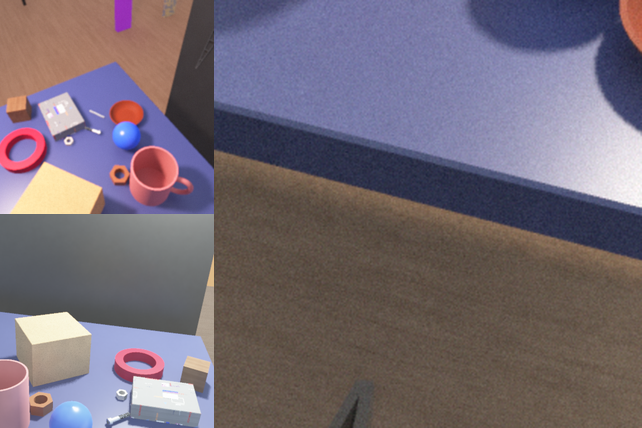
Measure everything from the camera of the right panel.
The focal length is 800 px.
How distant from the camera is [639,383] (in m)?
1.20

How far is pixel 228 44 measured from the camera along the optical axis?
342mm

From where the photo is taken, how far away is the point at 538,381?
1201mm

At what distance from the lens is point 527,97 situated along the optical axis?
0.33 metres
